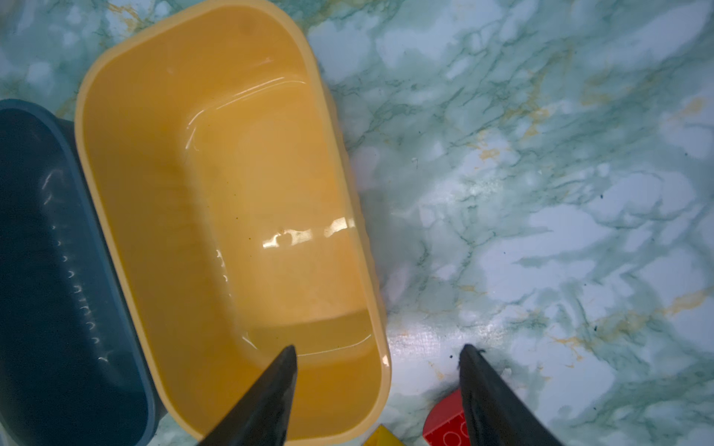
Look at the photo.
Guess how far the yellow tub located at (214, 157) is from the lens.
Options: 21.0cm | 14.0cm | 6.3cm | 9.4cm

21.0cm

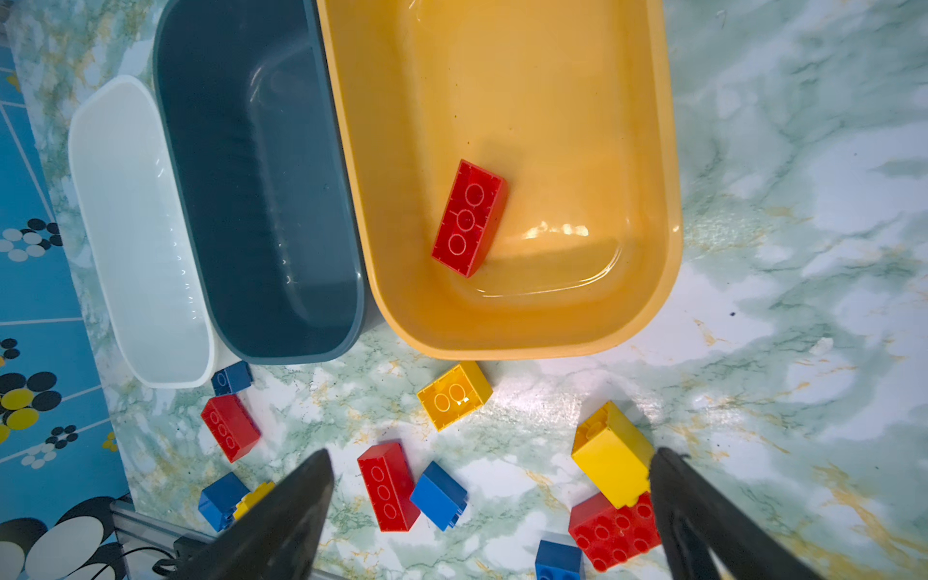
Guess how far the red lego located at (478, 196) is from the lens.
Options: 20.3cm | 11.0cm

20.3cm

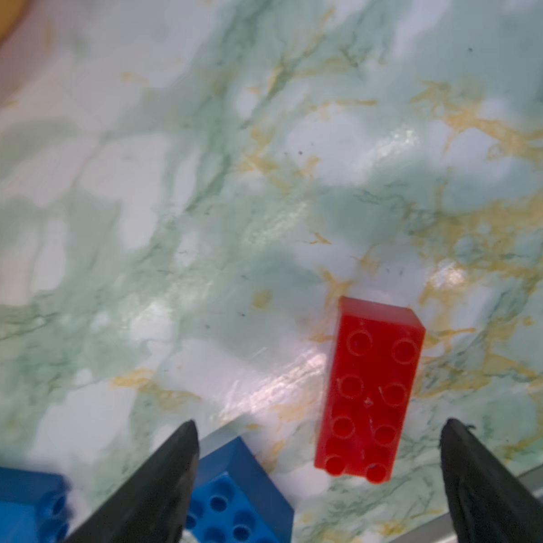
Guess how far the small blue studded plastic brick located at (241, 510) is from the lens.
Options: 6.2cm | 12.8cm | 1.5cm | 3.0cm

12.8cm

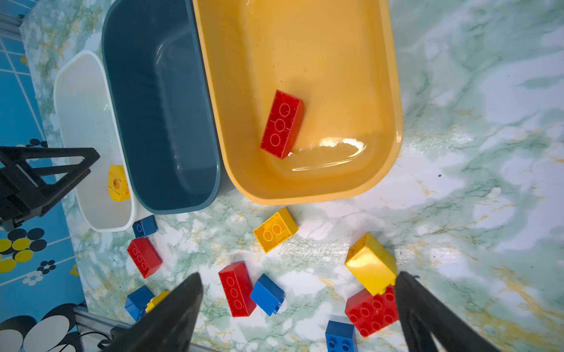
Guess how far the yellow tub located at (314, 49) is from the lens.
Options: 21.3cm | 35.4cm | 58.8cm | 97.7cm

21.3cm

